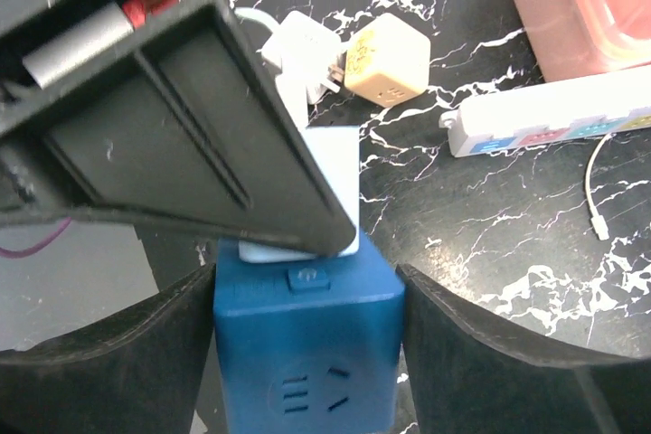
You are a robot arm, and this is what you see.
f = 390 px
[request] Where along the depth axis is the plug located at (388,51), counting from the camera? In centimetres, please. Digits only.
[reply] 33.0
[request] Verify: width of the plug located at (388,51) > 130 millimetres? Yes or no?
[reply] No
